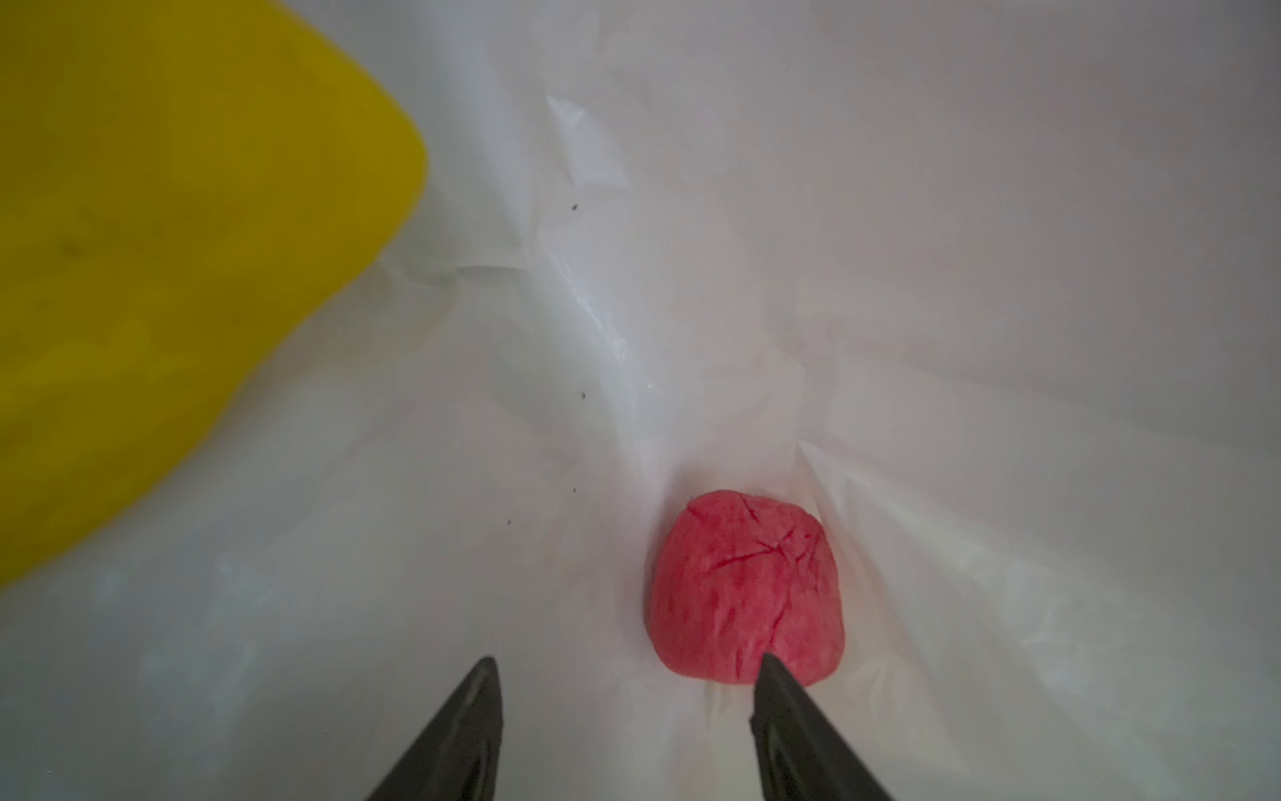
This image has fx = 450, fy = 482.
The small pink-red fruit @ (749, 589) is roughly 7 centimeters across.
